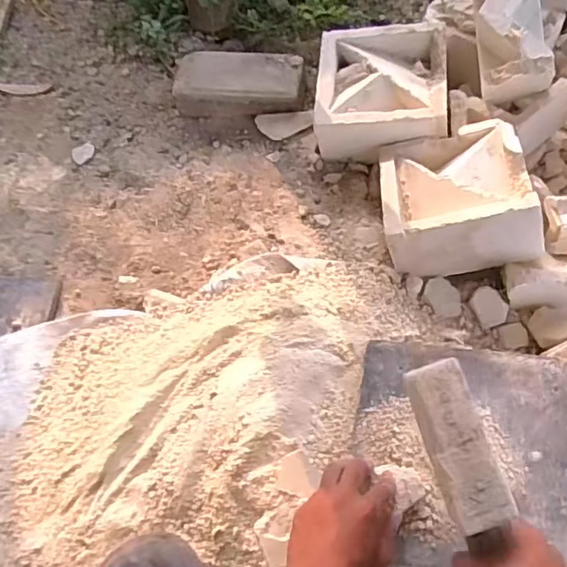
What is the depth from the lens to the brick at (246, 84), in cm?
97.1
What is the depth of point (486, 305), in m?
0.758
